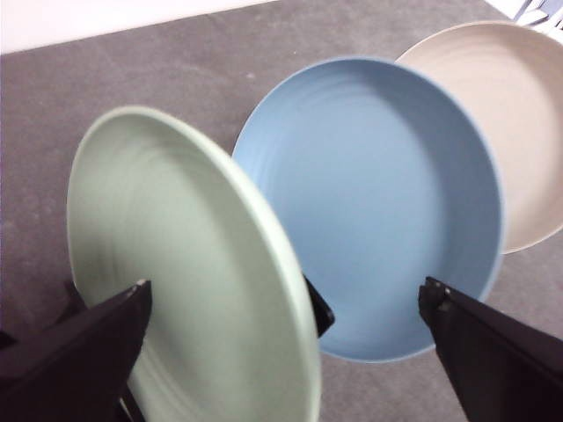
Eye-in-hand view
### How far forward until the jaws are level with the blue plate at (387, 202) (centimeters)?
About 13.8 centimeters, forward only.

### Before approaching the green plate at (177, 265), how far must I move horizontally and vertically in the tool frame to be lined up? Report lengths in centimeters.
Move the gripper 5.9 centimeters left and 2.9 centimeters down.

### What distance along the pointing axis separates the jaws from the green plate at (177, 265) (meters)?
Around 0.074 meters to go.

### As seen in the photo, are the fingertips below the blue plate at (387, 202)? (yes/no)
Yes.

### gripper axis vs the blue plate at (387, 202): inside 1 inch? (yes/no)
No.

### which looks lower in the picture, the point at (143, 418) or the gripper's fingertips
The point at (143, 418) is lower in the picture.

